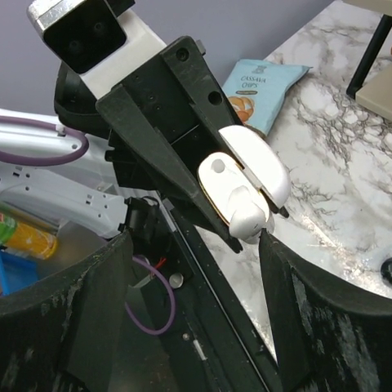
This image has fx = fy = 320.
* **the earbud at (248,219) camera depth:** 6 in.
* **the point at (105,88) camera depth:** 8 in.
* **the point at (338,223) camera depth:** 20 in.
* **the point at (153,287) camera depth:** 25 in.
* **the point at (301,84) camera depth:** 27 in.
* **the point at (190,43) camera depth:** 8 in.
